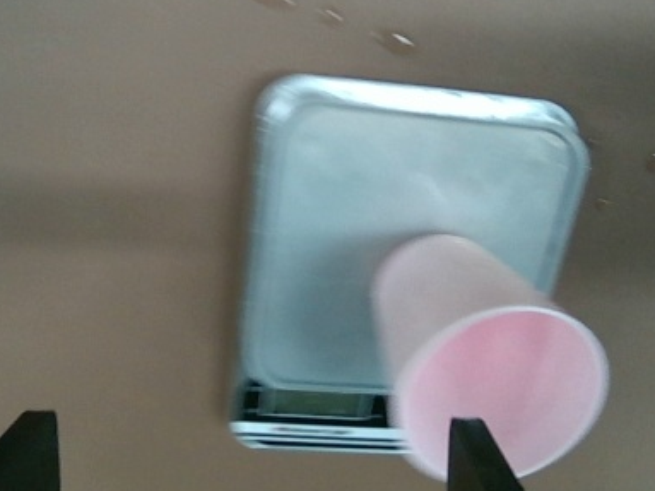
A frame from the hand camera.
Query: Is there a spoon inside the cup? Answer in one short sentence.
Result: No, there is no spoon in the cup.
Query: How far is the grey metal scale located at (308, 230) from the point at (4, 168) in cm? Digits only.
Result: 14.8
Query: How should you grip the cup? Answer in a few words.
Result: Gently, so it isn't crushed.
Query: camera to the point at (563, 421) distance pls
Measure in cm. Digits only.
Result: 25.4
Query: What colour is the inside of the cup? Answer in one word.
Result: Pink
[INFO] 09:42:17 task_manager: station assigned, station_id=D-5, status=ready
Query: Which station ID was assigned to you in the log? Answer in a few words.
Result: Station D-5
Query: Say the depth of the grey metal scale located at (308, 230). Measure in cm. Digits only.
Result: 29.5
